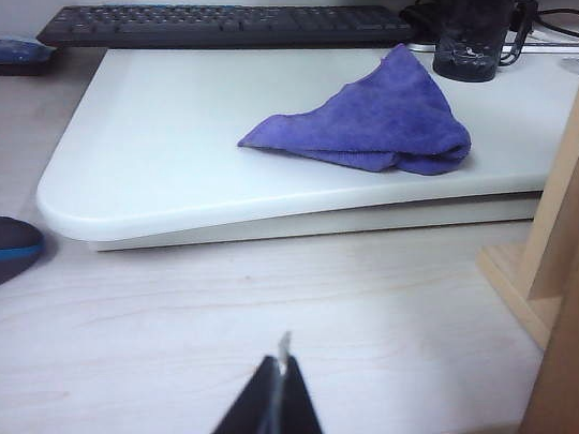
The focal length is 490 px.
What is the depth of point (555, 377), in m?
0.234
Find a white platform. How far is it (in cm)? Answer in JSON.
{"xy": [147, 166], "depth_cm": 35.1}
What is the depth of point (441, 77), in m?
0.547
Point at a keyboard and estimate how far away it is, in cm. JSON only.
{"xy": [90, 26], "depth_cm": 57.1}
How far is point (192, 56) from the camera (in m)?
0.556
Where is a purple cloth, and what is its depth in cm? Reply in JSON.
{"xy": [390, 118], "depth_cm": 36.4}
